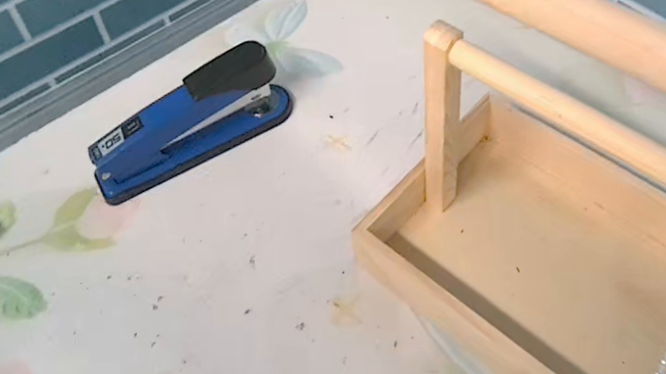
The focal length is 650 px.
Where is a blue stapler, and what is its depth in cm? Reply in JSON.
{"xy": [227, 102], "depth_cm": 49.4}
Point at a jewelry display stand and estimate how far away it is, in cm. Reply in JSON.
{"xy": [529, 238], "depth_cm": 45.1}
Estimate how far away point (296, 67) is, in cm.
56.3
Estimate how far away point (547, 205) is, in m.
0.468
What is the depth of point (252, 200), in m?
0.481
